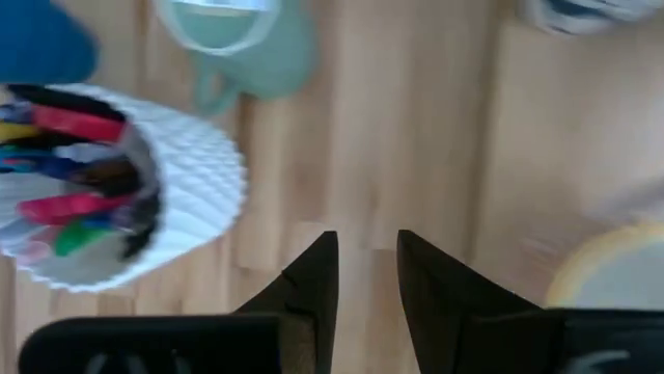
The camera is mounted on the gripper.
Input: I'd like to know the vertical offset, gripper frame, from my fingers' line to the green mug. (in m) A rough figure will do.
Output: up by 0.07m
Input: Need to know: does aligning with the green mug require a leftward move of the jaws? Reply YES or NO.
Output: YES
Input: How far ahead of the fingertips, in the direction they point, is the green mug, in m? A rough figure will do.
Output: 0.12m
